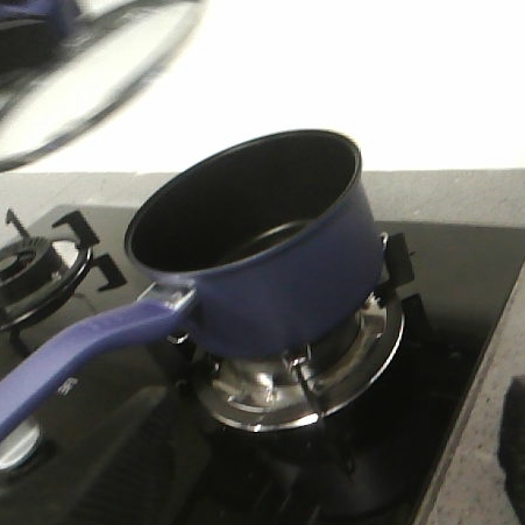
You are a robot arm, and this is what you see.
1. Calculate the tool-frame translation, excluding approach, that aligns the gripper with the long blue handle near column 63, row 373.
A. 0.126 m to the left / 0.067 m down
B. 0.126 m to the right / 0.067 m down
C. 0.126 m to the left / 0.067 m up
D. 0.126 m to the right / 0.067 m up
A. 0.126 m to the left / 0.067 m down
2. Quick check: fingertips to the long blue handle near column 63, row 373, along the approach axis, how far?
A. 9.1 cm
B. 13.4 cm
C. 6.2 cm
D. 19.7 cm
B. 13.4 cm
